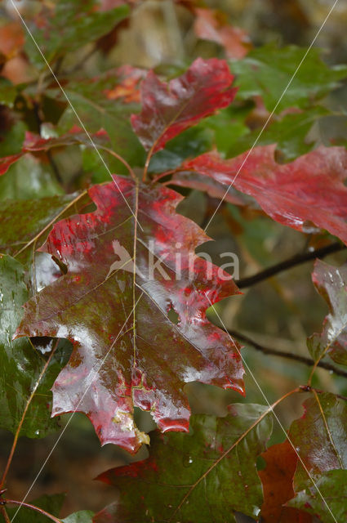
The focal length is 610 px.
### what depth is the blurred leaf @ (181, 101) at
16.0 inches

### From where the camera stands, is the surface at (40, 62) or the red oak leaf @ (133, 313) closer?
the red oak leaf @ (133, 313)

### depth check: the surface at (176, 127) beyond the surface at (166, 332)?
yes

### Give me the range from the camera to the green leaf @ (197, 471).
14.1 inches

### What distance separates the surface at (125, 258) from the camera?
13.9 inches

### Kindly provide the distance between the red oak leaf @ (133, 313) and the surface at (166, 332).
0.8 inches

